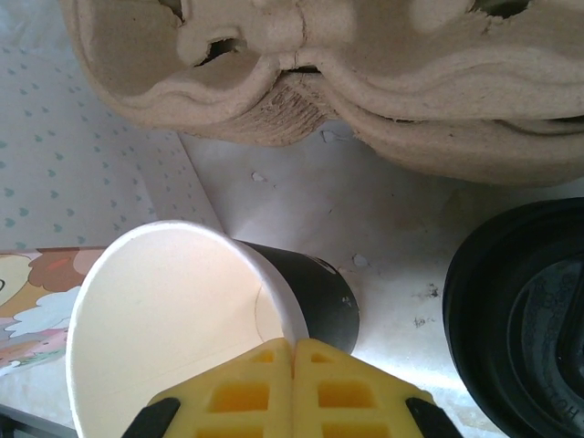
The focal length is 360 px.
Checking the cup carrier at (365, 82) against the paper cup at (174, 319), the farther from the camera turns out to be the paper cup.
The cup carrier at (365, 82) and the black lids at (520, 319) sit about 8.7 centimeters from each other.
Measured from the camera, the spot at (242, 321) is 17.8 centimeters away.
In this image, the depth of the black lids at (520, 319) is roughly 11.1 centimeters.
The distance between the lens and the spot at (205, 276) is 15.1 centimeters.
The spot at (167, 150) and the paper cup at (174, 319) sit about 11.9 centimeters from each other.
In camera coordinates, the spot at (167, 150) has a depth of 22.7 centimeters.
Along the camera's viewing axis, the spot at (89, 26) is 14.6 centimeters out.
